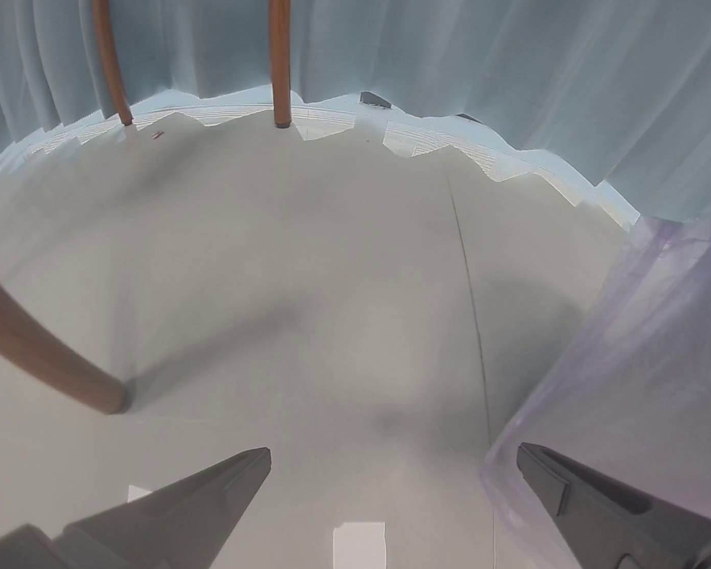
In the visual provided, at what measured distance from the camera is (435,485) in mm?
148

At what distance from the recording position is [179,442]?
14.9 cm

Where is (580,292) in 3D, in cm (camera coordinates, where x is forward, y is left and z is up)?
(27.7, -29.6, -0.1)

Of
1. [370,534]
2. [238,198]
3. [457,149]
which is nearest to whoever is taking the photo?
[370,534]

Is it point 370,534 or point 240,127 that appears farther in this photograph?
point 240,127

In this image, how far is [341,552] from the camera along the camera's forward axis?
0.120 meters

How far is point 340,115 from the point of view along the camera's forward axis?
0.450m

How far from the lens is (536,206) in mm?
376

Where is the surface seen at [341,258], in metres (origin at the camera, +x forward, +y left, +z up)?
(0.253, 0.014, 0.024)

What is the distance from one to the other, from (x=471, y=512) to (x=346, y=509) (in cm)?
9.2

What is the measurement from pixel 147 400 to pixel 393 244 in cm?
25.7

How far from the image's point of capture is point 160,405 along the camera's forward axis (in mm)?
161

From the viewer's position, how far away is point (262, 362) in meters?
0.189

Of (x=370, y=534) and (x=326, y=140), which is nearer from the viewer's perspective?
(x=370, y=534)

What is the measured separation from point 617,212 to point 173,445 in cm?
89.4

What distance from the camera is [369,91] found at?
17.47 inches

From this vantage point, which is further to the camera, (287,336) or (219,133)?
(219,133)

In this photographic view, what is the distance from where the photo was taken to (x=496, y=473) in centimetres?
15.4

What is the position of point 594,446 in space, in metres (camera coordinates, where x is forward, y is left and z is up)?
(0.164, -0.230, -0.151)

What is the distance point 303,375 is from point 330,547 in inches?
4.77

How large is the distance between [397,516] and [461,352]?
0.139 meters

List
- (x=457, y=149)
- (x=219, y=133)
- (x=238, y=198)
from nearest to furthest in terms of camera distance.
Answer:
(x=238, y=198) < (x=219, y=133) < (x=457, y=149)

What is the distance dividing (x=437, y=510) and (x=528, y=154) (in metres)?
0.636
